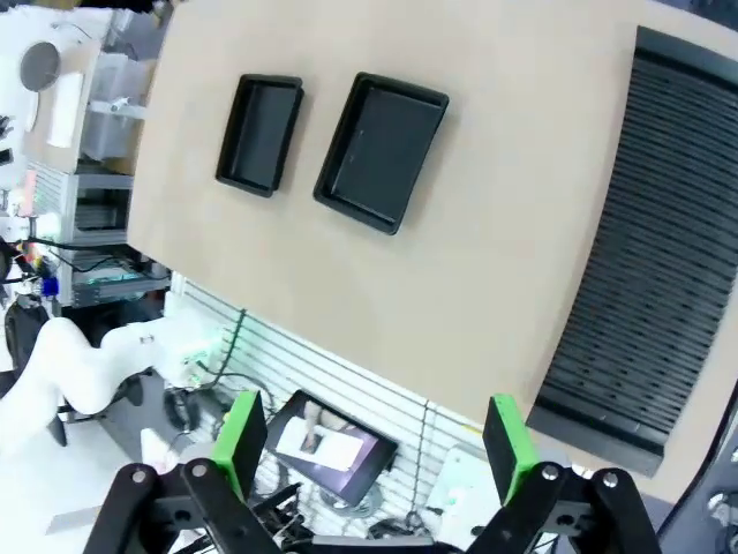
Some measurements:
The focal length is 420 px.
Operator: Camera-to-surface at 577,224 range? Use millimeters. Use a full sentence.
Robot: Relative to the camera, the surface at 577,224 sits at a depth of 428 mm.
Operator: How far does the camera sit from the surface at 51,65? Use millimeters. Use a full sentence.
Robot: Measured from the camera, the surface at 51,65 is 1323 mm away.
Operator: i need the depth for the surface at 498,386
Use millimeters. Use a full sentence.
Robot: The photo places the surface at 498,386 at a depth of 496 mm.
Operator: distance camera the surface at 266,308
Use millimeters. Use a full sentence.
Robot: The surface at 266,308 lies at roughly 672 mm from the camera.
Operator: distance from camera to the surface at 635,336? Use millimeters. Use a full sentence.
Robot: The surface at 635,336 is at a depth of 389 mm.
Operator: What's the depth to the surface at 368,128? Use millimeters. Use a full sentence.
Robot: From the viewpoint of this photo, the surface at 368,128 is 541 mm away.
Operator: How long would a straight line from the surface at 498,386 to the surface at 368,128 be? Use millimeters. Use a full sentence.
Robot: The surface at 368,128 lies at a distance from the surface at 498,386 of about 384 mm.
